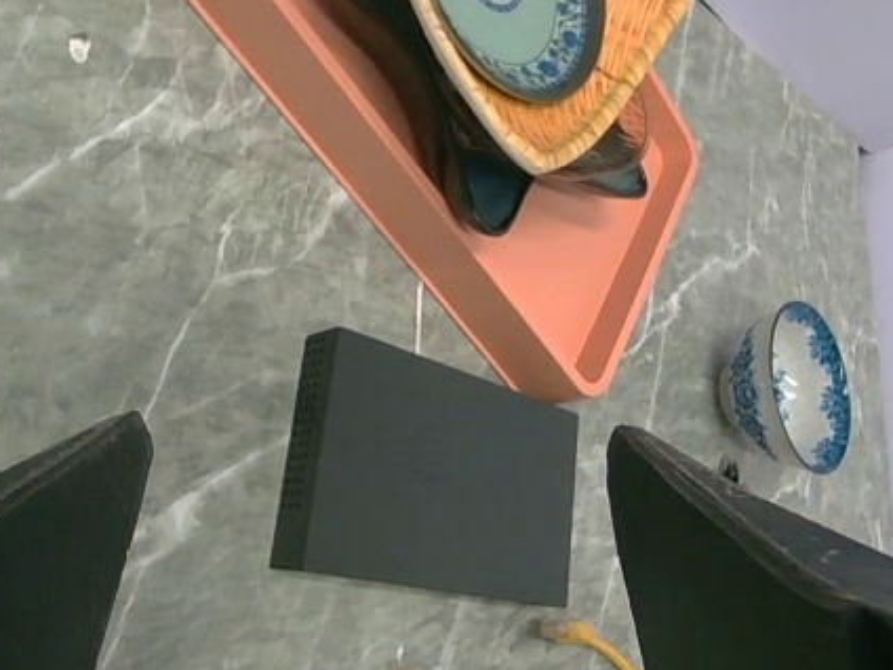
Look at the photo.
Moving the woven basket located at (630, 41) horizontally to reach the black box located at (430, 483): right or left?
Left
Is the gripper located right or left of the orange tray located at (262, 20) in the camera view?
Right
which way does the woven basket located at (630, 41) move in the image to get to the black box located at (430, 483), up or down?
Down
Judging by the image, which way, down or up, should the orange tray located at (262, 20) go to reach the black box located at (430, 483)?
Down
